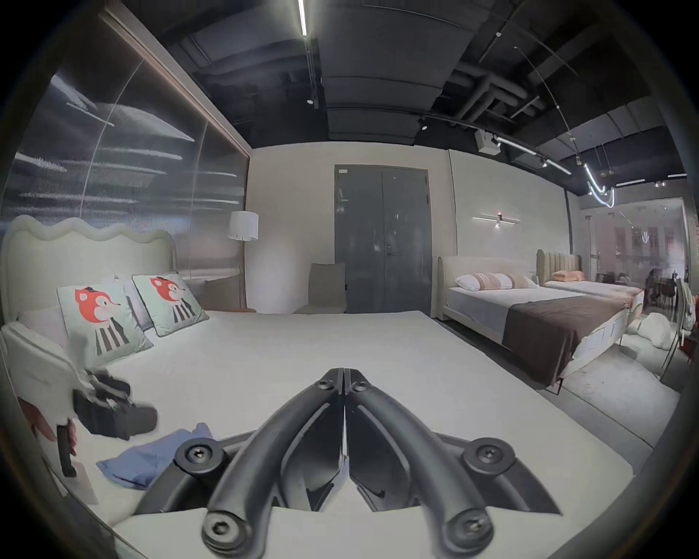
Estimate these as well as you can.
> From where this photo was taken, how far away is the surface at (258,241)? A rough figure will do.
~282 cm
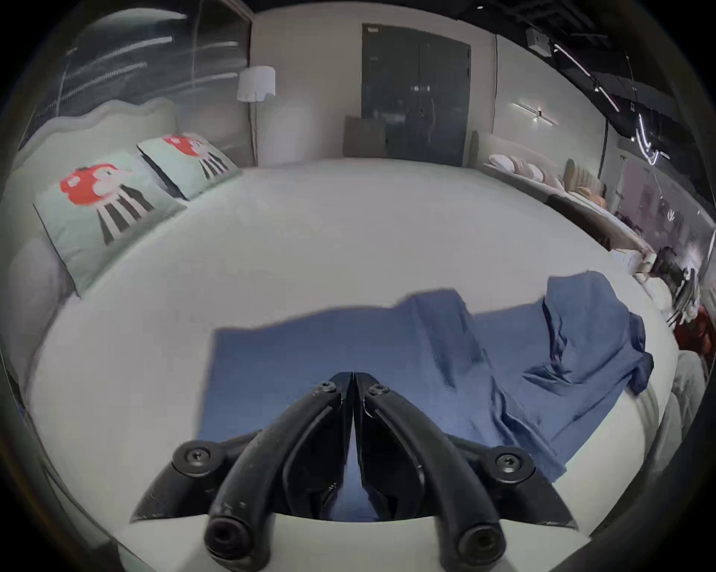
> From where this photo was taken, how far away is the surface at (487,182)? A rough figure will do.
~83 cm
